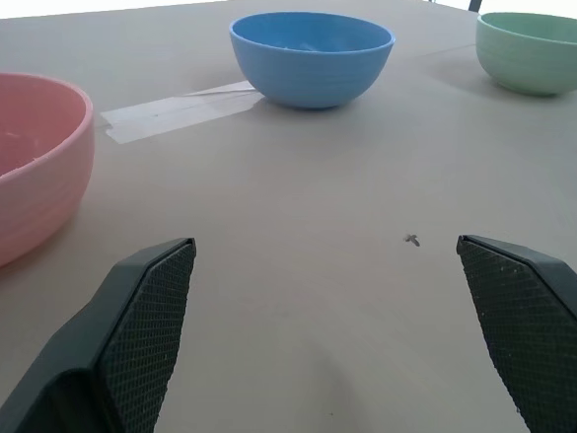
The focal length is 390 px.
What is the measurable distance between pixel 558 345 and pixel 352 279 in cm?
11.9

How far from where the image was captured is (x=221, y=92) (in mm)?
356

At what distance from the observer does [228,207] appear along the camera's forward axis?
0.223 metres

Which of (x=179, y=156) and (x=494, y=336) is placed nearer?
(x=494, y=336)

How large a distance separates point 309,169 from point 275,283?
3.95 inches

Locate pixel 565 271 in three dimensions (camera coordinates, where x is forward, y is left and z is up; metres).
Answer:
(0.073, -0.053, -0.011)

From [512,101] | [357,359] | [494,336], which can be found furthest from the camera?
[512,101]

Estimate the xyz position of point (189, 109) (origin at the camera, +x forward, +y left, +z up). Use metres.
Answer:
(0.325, 0.082, 0.089)

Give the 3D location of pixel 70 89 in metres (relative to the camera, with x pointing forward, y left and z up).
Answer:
(0.198, 0.112, 0.065)

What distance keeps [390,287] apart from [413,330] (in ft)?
0.080

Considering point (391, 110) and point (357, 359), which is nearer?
point (357, 359)

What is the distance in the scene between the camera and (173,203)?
8.83 inches

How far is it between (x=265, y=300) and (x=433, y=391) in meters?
0.075

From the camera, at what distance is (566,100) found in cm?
38.1

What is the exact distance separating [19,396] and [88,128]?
142mm

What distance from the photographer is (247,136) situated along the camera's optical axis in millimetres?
293

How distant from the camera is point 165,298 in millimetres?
82

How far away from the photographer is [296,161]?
26.5cm

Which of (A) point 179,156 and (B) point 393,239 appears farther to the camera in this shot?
(A) point 179,156

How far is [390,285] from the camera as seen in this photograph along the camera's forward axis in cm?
18.0

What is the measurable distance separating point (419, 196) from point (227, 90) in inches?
8.31

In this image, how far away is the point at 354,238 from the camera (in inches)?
8.07

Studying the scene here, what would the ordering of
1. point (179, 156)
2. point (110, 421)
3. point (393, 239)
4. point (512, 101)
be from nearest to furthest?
point (110, 421)
point (393, 239)
point (179, 156)
point (512, 101)
